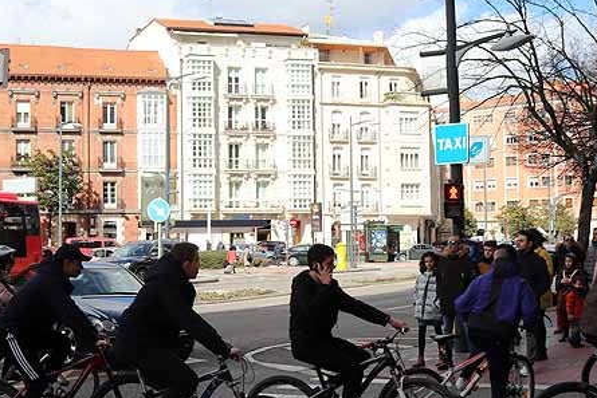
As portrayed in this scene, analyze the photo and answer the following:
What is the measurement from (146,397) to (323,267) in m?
1.74

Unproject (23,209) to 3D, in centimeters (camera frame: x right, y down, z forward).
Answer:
(-845, 33, 3254)

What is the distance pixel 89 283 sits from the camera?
50.6ft

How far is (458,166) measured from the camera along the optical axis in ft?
54.4

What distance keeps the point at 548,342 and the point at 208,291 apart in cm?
1953

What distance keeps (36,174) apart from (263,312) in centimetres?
5435

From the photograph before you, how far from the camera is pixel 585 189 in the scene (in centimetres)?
1951

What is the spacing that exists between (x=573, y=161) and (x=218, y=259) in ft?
129

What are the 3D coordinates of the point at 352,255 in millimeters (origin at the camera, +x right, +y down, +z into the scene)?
(3251, 3434, 64934)

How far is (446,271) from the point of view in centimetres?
1305

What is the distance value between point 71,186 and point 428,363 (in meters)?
65.6

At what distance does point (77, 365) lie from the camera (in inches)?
314

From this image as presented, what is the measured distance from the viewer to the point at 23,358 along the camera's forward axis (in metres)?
8.03

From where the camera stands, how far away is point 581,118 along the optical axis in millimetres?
23024

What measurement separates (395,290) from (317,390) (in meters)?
28.4

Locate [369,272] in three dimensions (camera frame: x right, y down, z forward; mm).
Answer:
(3626, 3780, 54620)

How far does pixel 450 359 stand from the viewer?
11.9 metres

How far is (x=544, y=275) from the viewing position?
1352 centimetres
